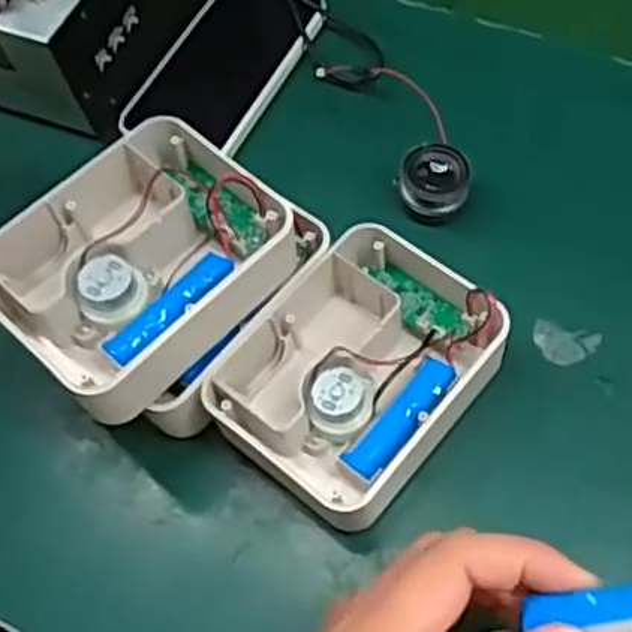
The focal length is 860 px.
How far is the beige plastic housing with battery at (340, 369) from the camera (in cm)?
42.2
